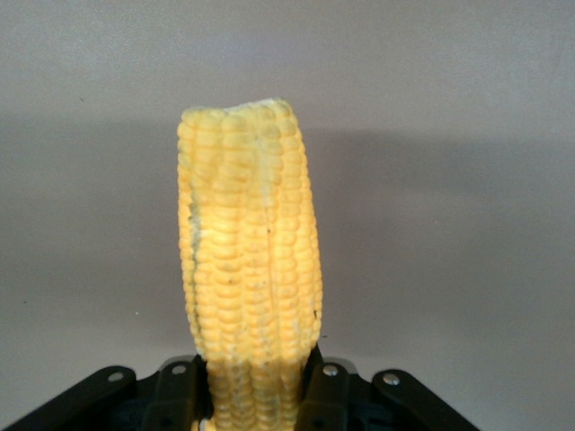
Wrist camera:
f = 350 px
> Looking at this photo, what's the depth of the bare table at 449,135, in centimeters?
~20.6 centimeters
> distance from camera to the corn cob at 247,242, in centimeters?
~10.8 centimeters
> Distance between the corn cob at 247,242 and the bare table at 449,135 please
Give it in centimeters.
~15.7 centimeters
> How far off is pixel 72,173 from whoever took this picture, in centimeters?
~21.4 centimeters
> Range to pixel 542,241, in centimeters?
~22.9 centimeters
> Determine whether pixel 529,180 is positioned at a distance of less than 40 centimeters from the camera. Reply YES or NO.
YES
